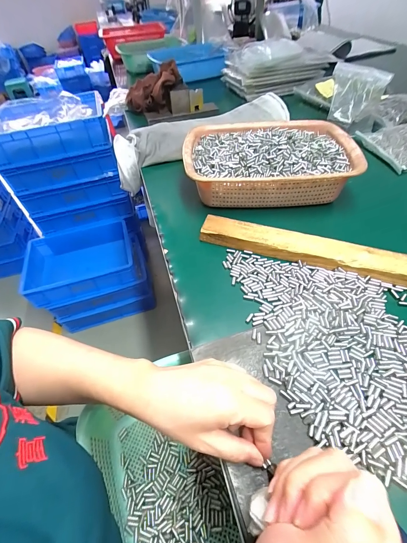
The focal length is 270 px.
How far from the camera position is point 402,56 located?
99.1 cm

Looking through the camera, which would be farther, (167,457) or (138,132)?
(138,132)

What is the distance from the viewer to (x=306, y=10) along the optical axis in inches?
46.73

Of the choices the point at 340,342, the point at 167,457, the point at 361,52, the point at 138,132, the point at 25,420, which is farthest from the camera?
the point at 361,52

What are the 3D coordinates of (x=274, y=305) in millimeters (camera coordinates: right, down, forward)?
(90, 43, 336)

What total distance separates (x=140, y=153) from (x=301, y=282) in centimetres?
43.6

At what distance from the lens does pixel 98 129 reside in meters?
0.915

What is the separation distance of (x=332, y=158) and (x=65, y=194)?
3.191 feet

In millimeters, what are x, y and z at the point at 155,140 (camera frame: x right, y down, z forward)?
(-103, -283, 577)

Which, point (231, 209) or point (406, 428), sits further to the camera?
point (231, 209)

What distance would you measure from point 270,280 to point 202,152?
0.948 feet

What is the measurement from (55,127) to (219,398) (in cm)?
100.6

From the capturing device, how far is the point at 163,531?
318 mm

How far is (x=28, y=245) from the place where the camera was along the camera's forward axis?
1.090m

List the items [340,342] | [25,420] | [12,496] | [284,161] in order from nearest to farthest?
1. [12,496]
2. [25,420]
3. [340,342]
4. [284,161]

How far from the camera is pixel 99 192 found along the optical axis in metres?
1.074

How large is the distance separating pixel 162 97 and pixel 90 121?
317 millimetres

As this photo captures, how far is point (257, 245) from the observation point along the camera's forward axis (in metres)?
0.388

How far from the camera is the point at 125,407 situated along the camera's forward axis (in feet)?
0.739

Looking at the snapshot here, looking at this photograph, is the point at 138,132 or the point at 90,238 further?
the point at 90,238

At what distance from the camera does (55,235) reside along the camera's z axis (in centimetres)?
114.4

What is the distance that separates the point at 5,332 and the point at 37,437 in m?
0.153

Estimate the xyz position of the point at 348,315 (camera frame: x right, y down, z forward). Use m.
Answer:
(0.169, 0.051, 0.310)
